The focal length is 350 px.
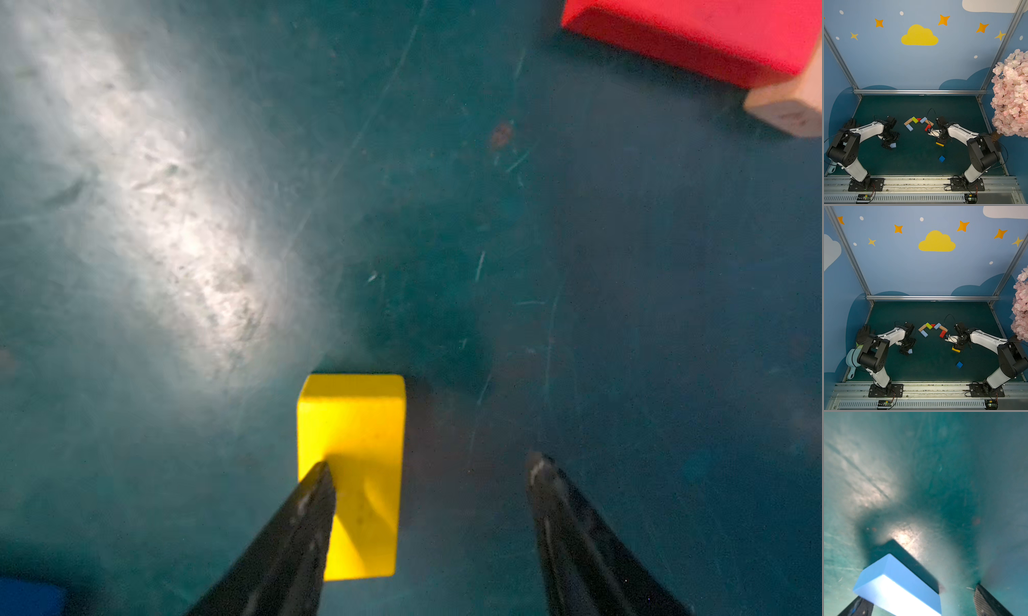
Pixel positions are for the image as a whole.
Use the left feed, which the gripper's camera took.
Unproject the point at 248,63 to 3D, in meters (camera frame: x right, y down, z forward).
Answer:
(-0.039, -0.055, 0.083)

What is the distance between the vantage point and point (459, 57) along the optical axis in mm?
87

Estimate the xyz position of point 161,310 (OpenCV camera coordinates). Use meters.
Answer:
(-0.067, 0.000, 0.096)

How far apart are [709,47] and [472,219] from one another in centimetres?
6.8

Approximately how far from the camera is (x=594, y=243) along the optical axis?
0.10 m

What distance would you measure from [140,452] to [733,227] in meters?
0.20

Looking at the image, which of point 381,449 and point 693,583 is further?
point 693,583

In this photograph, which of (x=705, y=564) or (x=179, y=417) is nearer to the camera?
(x=179, y=417)

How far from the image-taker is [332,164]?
0.297ft

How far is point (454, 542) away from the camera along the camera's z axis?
0.13m

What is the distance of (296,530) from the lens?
3.15 inches

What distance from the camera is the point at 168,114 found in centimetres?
8.4

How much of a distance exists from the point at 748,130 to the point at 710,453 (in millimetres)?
110

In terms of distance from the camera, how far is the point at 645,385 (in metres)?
0.12

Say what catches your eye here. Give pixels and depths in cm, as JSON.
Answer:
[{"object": "yellow block", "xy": [351, 426], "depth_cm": 9.6}]

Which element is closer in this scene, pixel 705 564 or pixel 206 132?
pixel 206 132

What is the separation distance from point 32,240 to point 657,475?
0.685 feet

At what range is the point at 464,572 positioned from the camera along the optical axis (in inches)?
5.25
